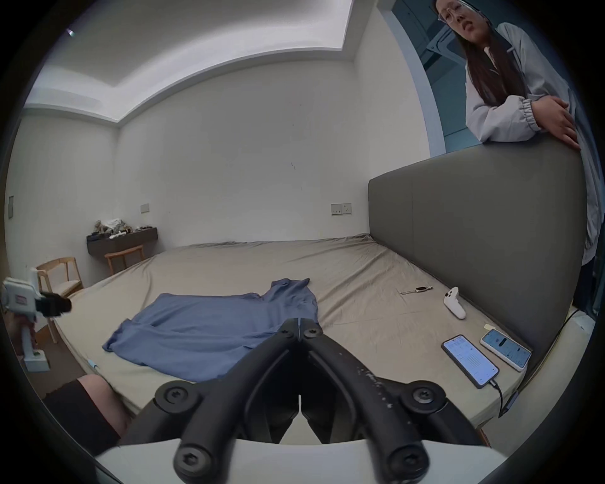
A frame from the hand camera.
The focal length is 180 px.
### Quick one: depth of the spot at (x=317, y=208)?
1.52 m, roughly.

### From the viewpoint of this shot, is the spot at (x=344, y=225) under 1 m away?
no

### how far away is the spot at (x=258, y=306) from the camera in this shot
Roughly 0.55 m.

### What's the range from the camera to the spot at (x=231, y=226)?
Depth: 1.57 m.

